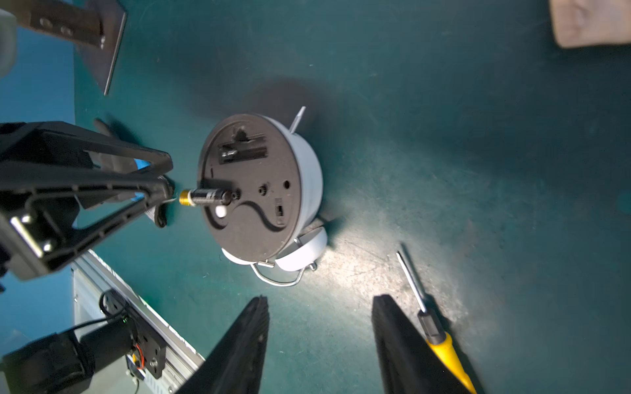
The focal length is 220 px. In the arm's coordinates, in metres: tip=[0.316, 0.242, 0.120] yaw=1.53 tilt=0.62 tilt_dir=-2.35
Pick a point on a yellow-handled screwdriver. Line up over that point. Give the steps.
Yellow-handled screwdriver: pixel (439, 339)
Spot straight below the gripper: (375, 242)
Offset right in the image ≈ 0.050 m
Offset up in the image ≈ -0.061 m
Image right, in the arm's axes = (cos(yaw), sin(yaw)) = (cos(1.53), sin(1.53)) = (0.041, 0.999)
Image up, in the arm's axes = (-sin(yaw), cos(yaw)) = (-0.999, 0.041)
Move = offset right · image right + offset up · image up = 0.050 · (0.041, 0.999) + (-0.061) · (-0.999, 0.041) = (0.063, 0.047) m
New position = tip + move = (0.316, 0.242) + (0.063, 0.047) = (0.379, 0.289) m
Distance to move = √(0.063² + 0.047²) = 0.079 m
Lined up before the move (within 0.02 m)? 0.079 ≥ 0.02, so no
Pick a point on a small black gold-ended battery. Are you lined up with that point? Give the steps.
Small black gold-ended battery: pixel (194, 197)
Spot straight below the gripper: (375, 242)
Offset right in the image ≈ -0.152 m
Offset up in the image ≈ 0.034 m
Image right, in the arm's axes = (cos(yaw), sin(yaw)) = (cos(1.53), sin(1.53)) = (0.041, 0.999)
Image up, in the arm's axes = (-sin(yaw), cos(yaw)) = (-0.999, 0.041)
Move = offset right · image right + offset up · image up = -0.152 · (0.041, 0.999) + 0.034 · (-0.999, 0.041) = (-0.040, -0.150) m
New position = tip + move = (0.316, 0.242) + (-0.040, -0.150) = (0.276, 0.092) m
Distance to move = √((-0.040)² + (-0.150)²) = 0.155 m
Lined up (within 0.02 m)? 0.155 ≥ 0.02, so no
